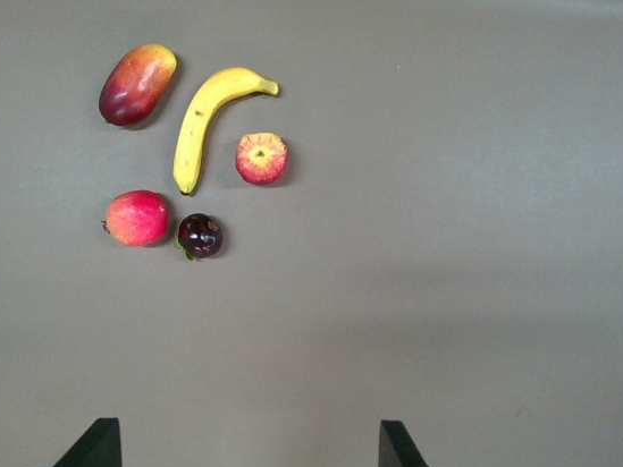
Operator: Shift needed to aim at the dark round fruit, excluding any forward motion?
[A] left: 3.7 in / up: 3.3 in
[B] right: 3.7 in / up: 3.3 in
[C] left: 3.7 in / down: 3.3 in
[D] right: 3.7 in / down: 3.3 in
Robot: A
Operator: How much more must the gripper move forward for its fingers to be level with the dark round fruit?
[A] 16.6 in
[B] 30.7 in
Robot: A
